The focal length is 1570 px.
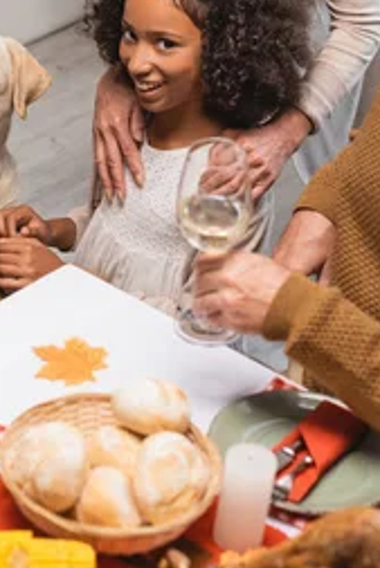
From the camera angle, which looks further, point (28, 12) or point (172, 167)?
point (28, 12)

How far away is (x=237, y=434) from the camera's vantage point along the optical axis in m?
1.82

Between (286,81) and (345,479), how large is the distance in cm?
94

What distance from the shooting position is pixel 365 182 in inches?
79.1

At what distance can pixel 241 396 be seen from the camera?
1.91 meters

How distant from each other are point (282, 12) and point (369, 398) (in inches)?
36.4

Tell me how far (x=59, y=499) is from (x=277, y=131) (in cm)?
113

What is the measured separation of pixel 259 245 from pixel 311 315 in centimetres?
86

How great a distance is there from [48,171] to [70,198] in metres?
0.15

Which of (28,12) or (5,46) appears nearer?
(5,46)

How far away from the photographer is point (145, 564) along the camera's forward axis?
1623mm

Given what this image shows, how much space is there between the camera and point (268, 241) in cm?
275

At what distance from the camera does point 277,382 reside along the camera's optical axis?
1.95 meters

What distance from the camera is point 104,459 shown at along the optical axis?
5.34 feet

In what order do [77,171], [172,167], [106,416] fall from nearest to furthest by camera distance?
[106,416], [172,167], [77,171]

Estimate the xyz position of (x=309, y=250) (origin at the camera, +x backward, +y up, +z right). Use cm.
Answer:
(-229, 5, 17)

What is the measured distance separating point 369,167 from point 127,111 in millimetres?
656

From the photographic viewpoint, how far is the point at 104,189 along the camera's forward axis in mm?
2594

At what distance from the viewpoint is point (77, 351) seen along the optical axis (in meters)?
1.95

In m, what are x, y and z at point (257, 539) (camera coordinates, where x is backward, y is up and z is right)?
(-1.67, -0.26, 0.07)

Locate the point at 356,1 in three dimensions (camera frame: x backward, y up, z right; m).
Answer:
(-2.76, 0.50, 0.29)

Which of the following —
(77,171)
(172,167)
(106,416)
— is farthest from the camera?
(77,171)
